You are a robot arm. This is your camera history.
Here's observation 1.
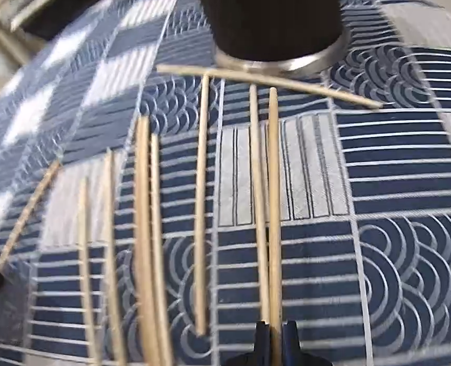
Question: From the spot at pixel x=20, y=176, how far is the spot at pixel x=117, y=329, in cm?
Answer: 21.4 cm

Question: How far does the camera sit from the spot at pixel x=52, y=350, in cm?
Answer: 17.6 cm

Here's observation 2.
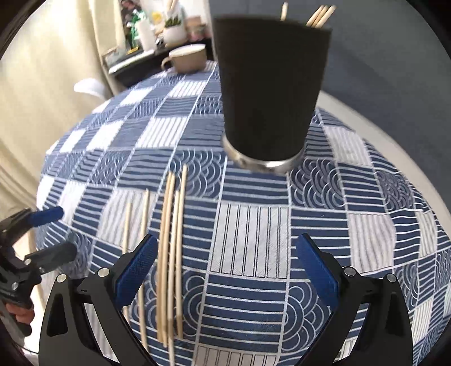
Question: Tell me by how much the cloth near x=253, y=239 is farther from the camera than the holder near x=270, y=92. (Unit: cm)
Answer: 3.7 cm

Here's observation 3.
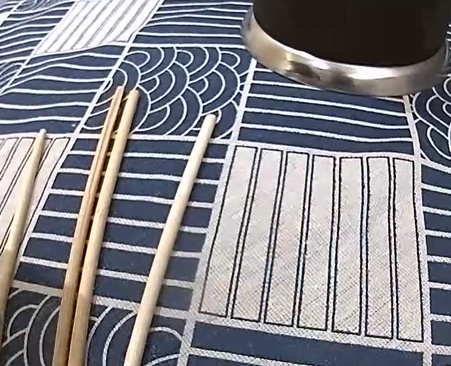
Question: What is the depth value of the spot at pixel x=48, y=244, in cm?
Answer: 14.5 cm

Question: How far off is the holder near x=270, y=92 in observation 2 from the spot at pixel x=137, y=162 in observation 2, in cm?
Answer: 19.7 cm

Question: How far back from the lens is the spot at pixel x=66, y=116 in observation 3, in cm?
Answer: 19.3 cm

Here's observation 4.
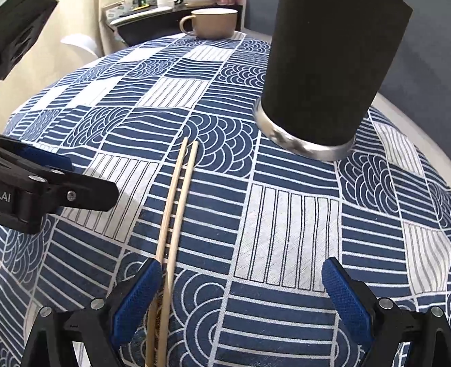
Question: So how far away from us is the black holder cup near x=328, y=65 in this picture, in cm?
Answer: 11.7 cm

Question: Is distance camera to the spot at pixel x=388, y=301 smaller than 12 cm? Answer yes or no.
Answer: yes

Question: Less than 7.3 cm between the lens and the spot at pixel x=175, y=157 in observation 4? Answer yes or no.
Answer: no

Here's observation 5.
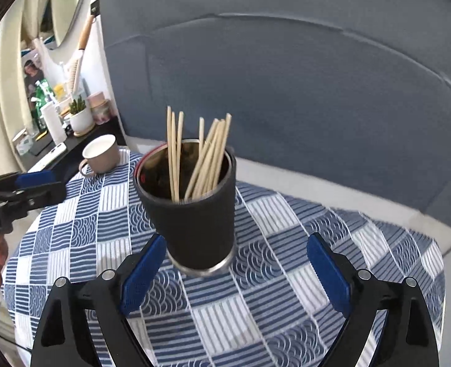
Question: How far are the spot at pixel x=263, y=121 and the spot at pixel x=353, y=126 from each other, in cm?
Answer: 17.3 cm

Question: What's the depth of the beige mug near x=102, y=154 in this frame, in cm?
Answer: 38.0 cm

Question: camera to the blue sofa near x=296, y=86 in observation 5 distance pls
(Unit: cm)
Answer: 27.8 cm

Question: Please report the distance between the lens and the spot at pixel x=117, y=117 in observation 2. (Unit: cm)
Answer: 31.1 cm

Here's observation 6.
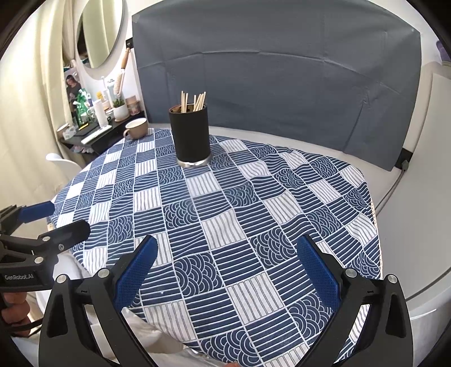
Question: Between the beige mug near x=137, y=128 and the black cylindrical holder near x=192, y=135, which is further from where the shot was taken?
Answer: the beige mug

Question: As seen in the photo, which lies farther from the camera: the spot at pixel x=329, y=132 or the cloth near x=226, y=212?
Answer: the spot at pixel x=329, y=132

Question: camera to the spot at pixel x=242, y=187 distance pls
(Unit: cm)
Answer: 42.5 cm

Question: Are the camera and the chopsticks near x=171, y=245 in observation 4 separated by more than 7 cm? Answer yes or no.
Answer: yes

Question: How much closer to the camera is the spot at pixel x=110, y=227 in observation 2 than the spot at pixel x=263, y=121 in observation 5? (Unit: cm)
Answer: 17.7 cm

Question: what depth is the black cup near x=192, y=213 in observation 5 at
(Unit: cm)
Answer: 16.3 cm

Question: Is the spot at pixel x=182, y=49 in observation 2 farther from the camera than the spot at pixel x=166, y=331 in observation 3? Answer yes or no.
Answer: yes

